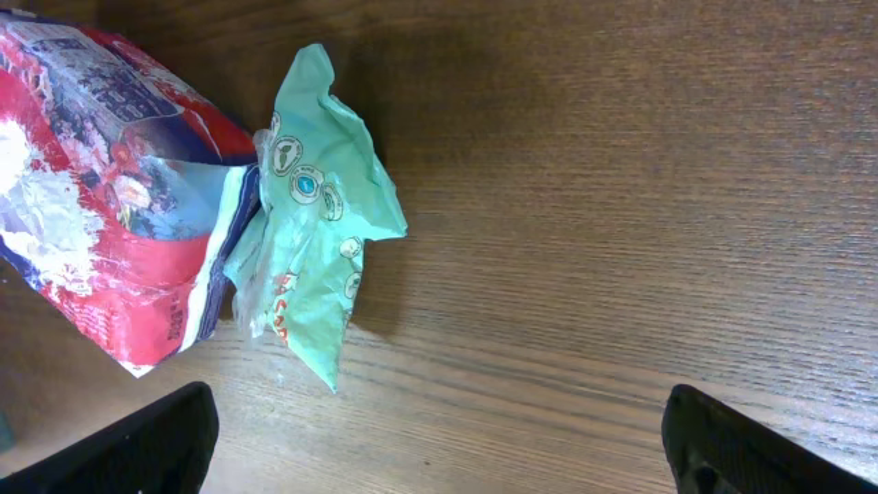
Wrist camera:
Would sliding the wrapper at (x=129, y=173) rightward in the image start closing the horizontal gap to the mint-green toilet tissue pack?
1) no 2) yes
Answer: 2) yes
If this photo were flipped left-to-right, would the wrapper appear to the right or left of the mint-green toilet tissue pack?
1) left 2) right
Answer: 2) right
